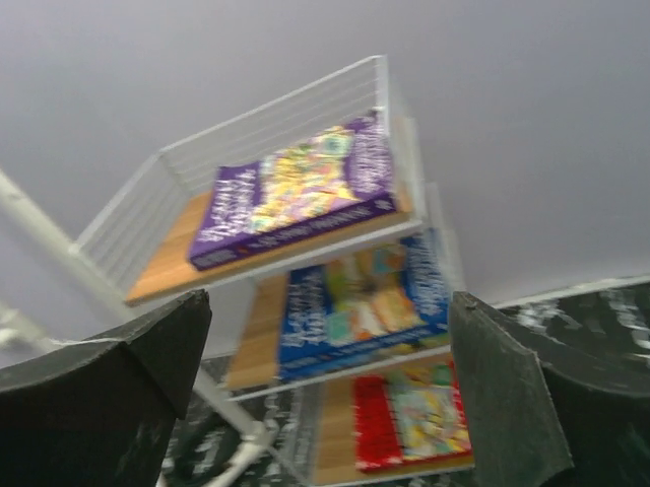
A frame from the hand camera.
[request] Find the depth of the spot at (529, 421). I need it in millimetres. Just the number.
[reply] 82
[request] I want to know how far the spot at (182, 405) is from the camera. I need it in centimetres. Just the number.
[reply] 12.6
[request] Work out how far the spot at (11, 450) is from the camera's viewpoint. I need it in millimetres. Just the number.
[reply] 63
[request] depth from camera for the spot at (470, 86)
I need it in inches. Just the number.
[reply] 20.4
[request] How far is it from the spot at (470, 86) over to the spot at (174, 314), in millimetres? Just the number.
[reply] 497
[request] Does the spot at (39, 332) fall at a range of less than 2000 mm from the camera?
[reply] yes
